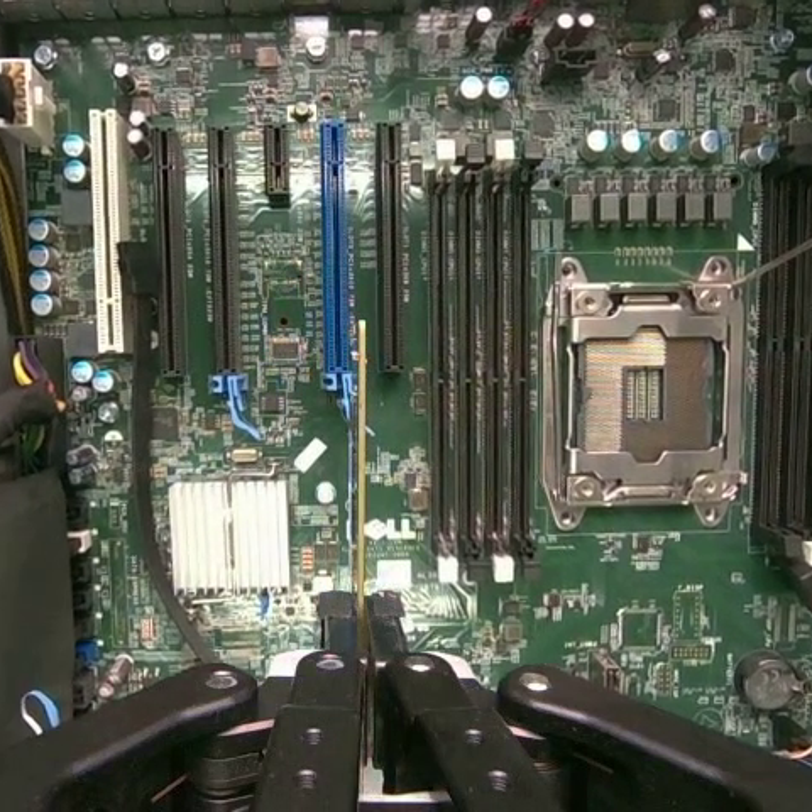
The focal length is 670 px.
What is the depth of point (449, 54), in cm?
24.4
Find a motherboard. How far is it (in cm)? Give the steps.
Pixel: (516, 186)
Endpoints: (70, 373), (760, 373)
Span in the image = 760 - 70 = 690 px
True span ≈ 26.1 cm
Distance = focal length · true span / span in the image = 670 · 26.1 / 690 = 25.3 cm
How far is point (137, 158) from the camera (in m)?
0.247
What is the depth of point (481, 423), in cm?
25.2
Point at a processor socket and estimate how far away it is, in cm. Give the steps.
Pixel: (641, 359)
Endpoints: (643, 285), (643, 504)
Span in the image = 504 - 285 = 219 px
True span ≈ 8.3 cm
Distance = focal length · true span / span in the image = 670 · 8.3 / 219 = 25.4 cm
